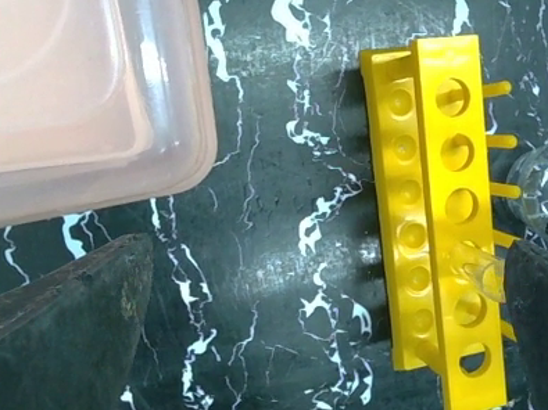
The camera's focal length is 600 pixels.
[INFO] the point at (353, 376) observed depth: 444 millimeters
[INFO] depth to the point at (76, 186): 197 millimeters
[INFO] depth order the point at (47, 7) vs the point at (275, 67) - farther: the point at (275, 67)
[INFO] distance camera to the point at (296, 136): 412 millimeters
